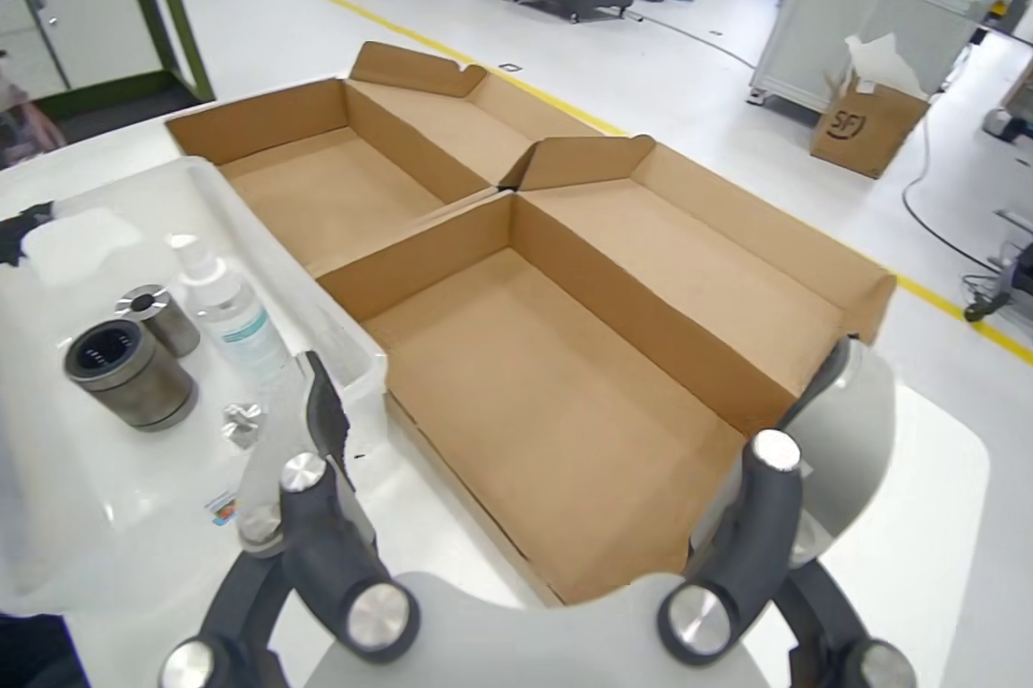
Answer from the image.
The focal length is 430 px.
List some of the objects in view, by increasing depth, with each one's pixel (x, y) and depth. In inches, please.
small silver metal part: [698, 619]; 2.2 in
small silver metal part: [379, 616]; 2.2 in
small silver metal part: [259, 524]; 3.2 in
metal cylindrical bearing: [119, 362]; 10.2 in
clear spray bottle: [224, 303]; 10.4 in
small silver metal part: [243, 421]; 10.6 in
small silver metal part: [152, 307]; 12.3 in
open brown cardboard box: [589, 346]; 15.6 in
open brown cardboard box: [335, 169]; 20.6 in
cardboard box with paper: [875, 106]; 73.7 in

